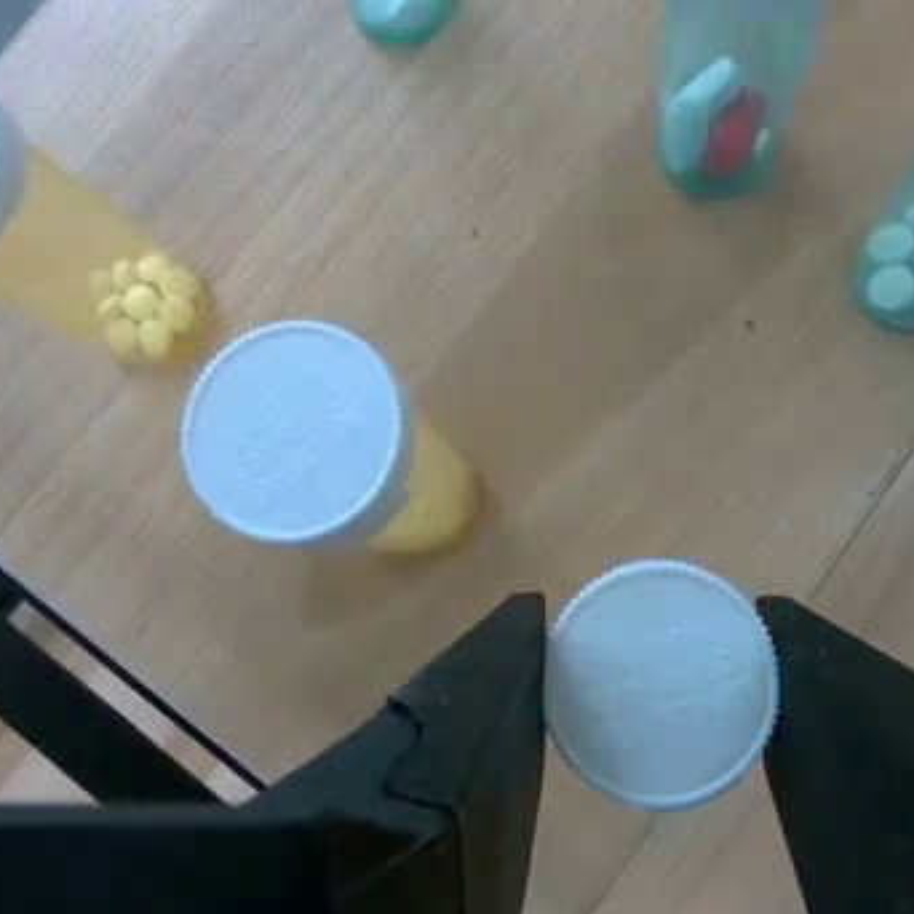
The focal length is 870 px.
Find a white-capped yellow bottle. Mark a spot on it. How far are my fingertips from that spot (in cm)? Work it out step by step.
Where the fingertips would meet: pixel (665, 639), depth ≈ 11.0 cm
White-capped yellow bottle: pixel (656, 685), depth ≈ 9.1 cm
Ahead = object depth - fingertip depth = 9.1 - 11.0 = -1.9 cm
Right of the fingertips ≈ -0.3 cm
Down from the fingertips ≈ 0.2 cm
Straight-line distance = √(ahead² + right² + down²) = √((-1.9)² + (-0.3)² + 0.2²) = 1.9 cm
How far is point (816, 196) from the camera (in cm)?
16.6
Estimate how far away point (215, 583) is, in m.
0.162
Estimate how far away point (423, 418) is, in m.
0.162
